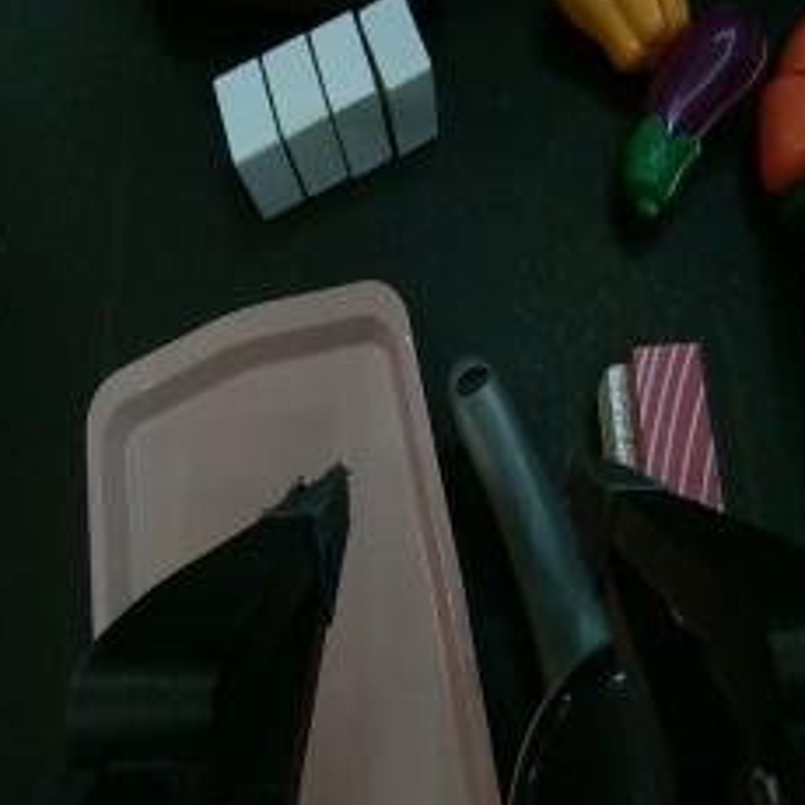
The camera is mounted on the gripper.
Query: If this image had been mistakenly mirrored left-to-right, on which side of the white sliced block at (302, 110) would the dark handle appear, right or left?
[a] right
[b] left
Result: b
Query: Seen from the camera, does reaching the dark handle from its right put the hand between the white sliced block at (302, 110) and the dark handle?
[a] no
[b] yes
Result: a
